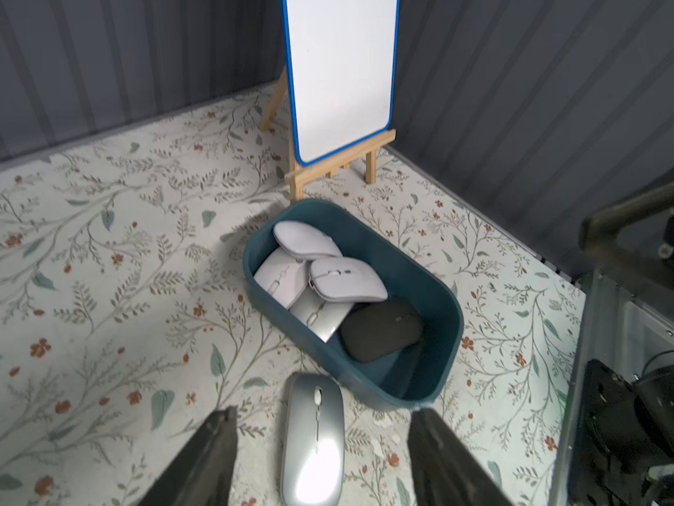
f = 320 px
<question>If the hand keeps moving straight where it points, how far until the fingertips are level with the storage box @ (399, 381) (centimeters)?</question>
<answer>20cm.</answer>
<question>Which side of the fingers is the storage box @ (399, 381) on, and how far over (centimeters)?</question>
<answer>9cm to the right.</answer>
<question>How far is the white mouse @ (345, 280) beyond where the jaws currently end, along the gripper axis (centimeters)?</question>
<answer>26cm.</answer>
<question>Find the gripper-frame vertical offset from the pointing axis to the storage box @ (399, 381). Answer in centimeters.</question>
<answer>21cm down.</answer>
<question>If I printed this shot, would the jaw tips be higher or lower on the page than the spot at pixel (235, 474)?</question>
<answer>Higher.</answer>
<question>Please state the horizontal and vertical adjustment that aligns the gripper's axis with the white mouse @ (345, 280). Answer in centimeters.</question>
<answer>3cm to the right, 12cm down.</answer>
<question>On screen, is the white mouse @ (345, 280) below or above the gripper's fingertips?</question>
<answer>Above.</answer>
